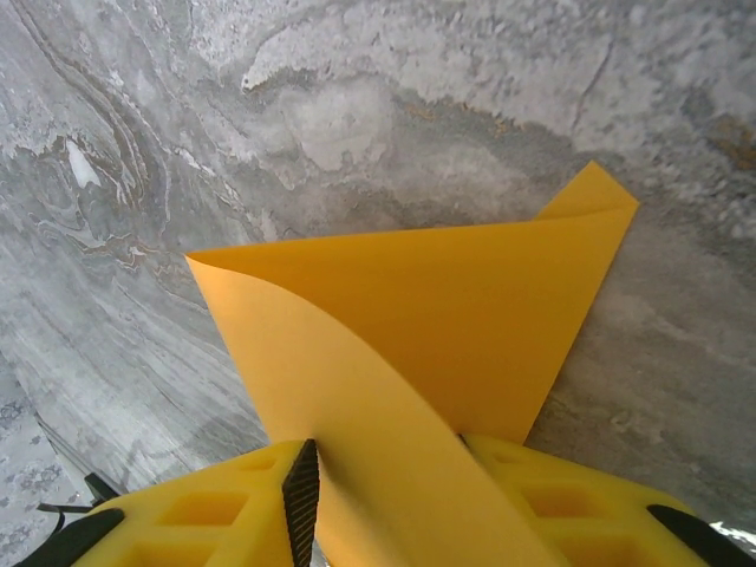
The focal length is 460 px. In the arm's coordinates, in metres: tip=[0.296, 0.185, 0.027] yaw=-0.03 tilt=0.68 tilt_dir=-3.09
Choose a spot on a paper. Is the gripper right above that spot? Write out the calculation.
Paper: at (382, 345)
Going straight down, the gripper lands at: (429, 412)
Error right in the image ≈ -0.003 m
Error up in the image ≈ 0.026 m
Image right, in the arm's axes = (cos(yaw), sin(yaw)) = (cos(-0.03), sin(-0.03)) = (1.000, -0.030)
Image up, in the arm's axes = (-sin(yaw), cos(yaw)) = (0.030, 1.000)
Move = error right × image right + error up × image up = -0.003 × (1.000, -0.030) + 0.026 × (0.030, 1.000) = (-0.002, 0.026) m
Goal = tip + move = (0.296, 0.185) + (-0.002, 0.026) = (0.294, 0.211) m
Distance to move = √((-0.002)² + 0.026²) = 0.026 m
Lined up (within 0.02 m)? 0.026 ≥ 0.02, so no
